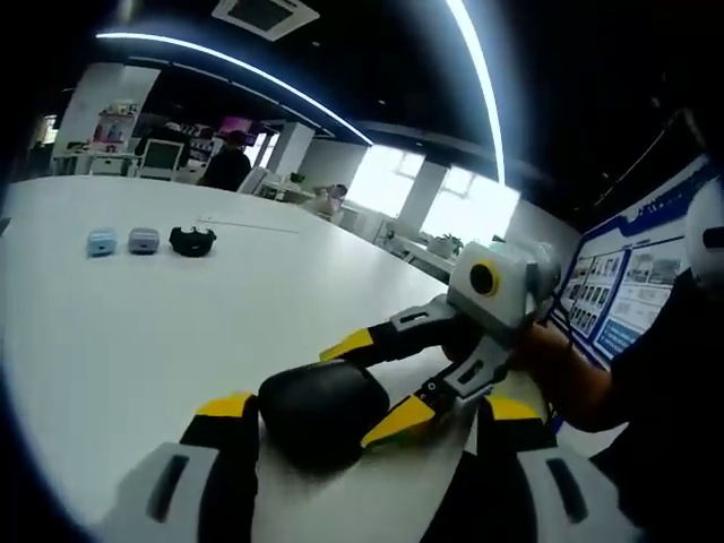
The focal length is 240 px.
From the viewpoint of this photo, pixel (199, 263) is 0.259 meters away.
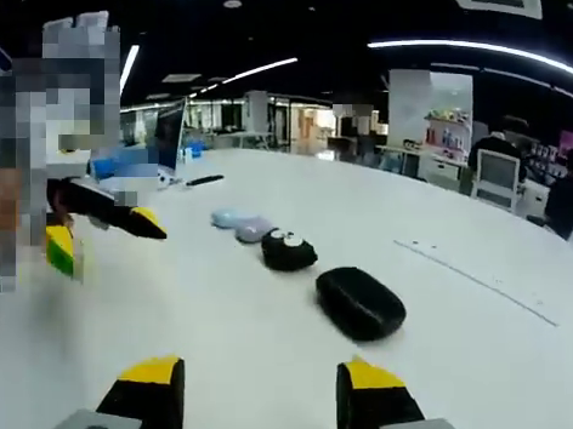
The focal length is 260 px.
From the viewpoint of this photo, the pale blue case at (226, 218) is 0.394 meters away.
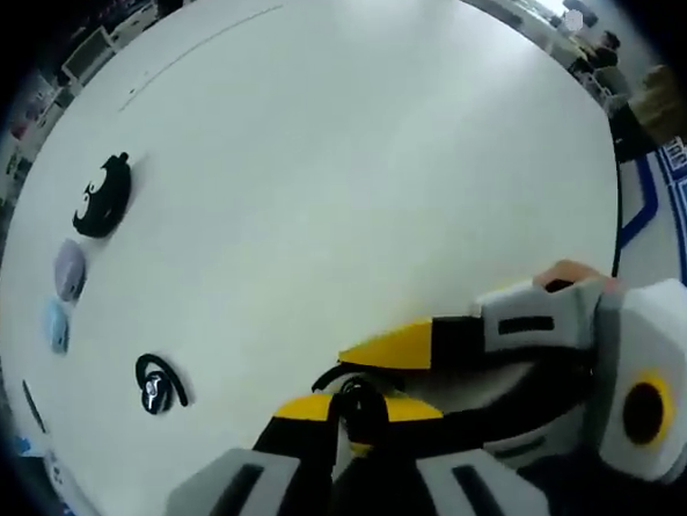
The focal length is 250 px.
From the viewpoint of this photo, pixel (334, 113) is 0.159 meters away.
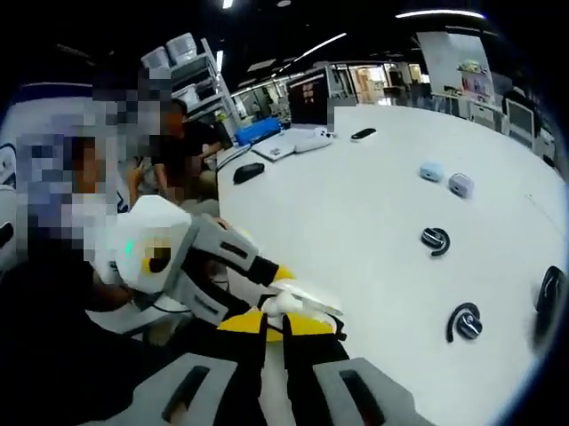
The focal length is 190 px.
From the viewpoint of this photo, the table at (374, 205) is 0.264 meters away.
